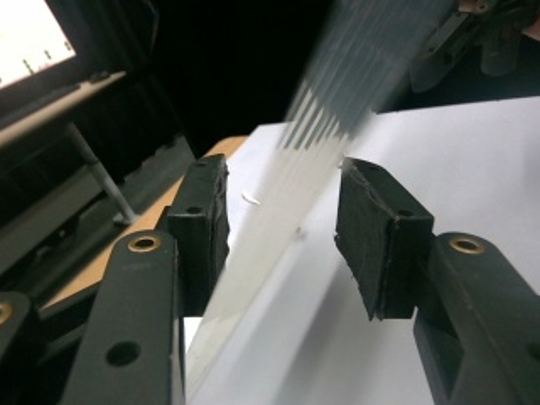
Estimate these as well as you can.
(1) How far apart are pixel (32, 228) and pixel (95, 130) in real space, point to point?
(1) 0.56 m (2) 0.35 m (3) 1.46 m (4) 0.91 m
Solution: 4
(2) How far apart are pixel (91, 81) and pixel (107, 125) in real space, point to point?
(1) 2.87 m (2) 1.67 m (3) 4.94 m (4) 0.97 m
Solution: 4
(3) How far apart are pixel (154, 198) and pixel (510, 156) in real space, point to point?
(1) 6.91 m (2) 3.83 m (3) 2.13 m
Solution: 3
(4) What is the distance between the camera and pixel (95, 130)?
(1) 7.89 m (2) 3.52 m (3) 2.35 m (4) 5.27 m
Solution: 3
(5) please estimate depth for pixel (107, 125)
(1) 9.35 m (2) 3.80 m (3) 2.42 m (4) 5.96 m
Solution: 3
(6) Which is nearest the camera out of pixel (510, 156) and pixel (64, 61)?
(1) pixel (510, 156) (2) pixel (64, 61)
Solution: 1
